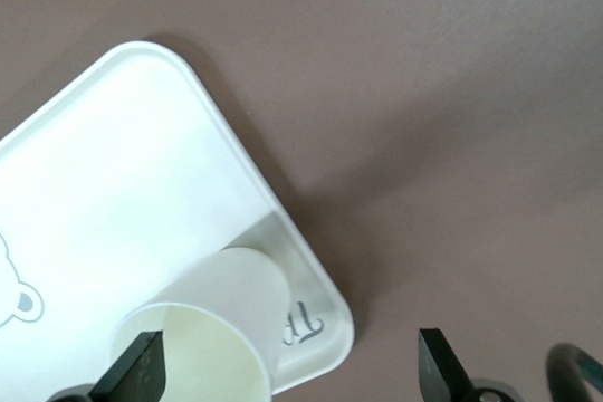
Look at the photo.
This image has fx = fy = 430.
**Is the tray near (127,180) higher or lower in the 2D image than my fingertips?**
higher

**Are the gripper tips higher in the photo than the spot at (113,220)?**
no

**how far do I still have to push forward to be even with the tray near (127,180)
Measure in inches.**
4 inches

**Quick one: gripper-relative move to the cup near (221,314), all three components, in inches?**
1 inch left, 0 inches up, 1 inch forward

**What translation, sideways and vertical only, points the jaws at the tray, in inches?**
4 inches left, 2 inches up

